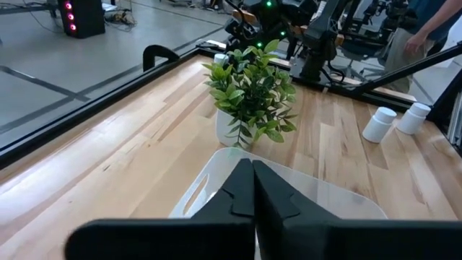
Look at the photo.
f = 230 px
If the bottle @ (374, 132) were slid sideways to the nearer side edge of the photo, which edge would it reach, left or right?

right

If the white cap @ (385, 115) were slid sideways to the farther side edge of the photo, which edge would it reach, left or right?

left

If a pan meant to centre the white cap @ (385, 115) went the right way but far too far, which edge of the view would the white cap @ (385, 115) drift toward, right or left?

left

